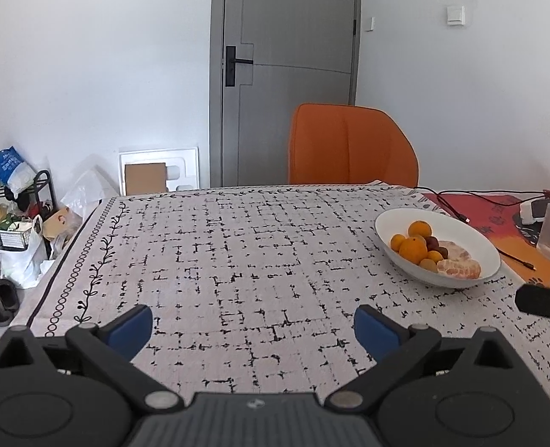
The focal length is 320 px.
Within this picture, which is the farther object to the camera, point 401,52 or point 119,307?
point 401,52

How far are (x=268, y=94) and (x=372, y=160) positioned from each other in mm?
959

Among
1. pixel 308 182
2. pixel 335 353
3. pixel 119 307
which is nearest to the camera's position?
pixel 335 353

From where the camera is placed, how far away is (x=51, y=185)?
60.96 inches

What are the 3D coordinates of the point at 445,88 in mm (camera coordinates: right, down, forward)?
(719, -563, 1094)

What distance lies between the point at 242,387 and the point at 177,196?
1.388 ft

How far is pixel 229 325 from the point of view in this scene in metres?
0.301

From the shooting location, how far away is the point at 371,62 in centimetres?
159.8

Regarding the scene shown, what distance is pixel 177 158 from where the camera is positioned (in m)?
1.715

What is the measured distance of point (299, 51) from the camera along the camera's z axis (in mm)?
1631

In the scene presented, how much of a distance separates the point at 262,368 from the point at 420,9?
1560mm

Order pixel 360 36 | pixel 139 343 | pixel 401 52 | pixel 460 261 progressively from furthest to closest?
pixel 360 36, pixel 401 52, pixel 460 261, pixel 139 343

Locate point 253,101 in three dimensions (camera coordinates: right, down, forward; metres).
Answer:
(-0.115, -0.689, 1.699)

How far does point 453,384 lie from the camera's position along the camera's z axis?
0.059 meters

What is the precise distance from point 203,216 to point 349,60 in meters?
1.667

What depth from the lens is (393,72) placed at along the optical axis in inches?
55.86

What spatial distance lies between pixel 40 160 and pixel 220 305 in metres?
1.832

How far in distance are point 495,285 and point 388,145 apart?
2.266ft

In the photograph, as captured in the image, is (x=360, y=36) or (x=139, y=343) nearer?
(x=139, y=343)

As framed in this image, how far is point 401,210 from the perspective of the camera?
0.494 metres

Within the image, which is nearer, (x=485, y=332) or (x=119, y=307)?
(x=485, y=332)

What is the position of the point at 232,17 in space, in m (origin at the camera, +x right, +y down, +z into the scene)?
(-0.211, -1.126, 1.449)

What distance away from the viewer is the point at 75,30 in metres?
1.232
